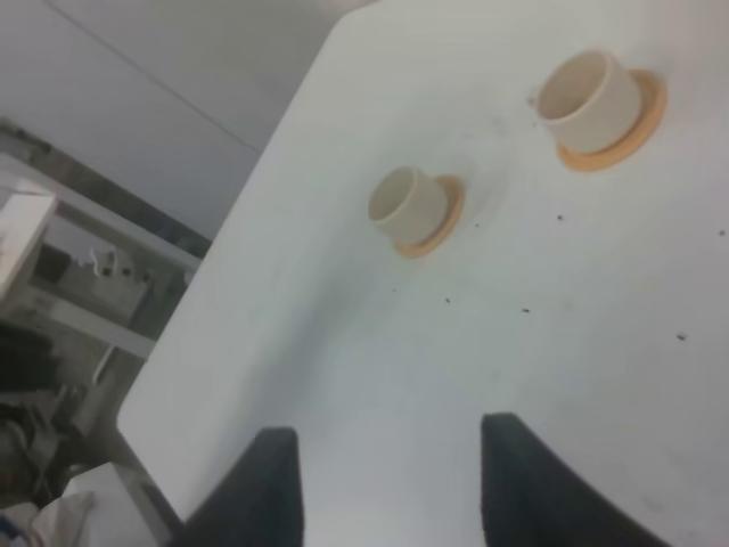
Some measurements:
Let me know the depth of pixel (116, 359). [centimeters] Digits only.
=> 355.5
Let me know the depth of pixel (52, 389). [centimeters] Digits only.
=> 360.3
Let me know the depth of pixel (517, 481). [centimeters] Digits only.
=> 10.2
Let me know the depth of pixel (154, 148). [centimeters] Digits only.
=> 198.4
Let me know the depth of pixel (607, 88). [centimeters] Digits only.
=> 39.2
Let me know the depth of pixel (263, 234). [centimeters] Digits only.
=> 74.6
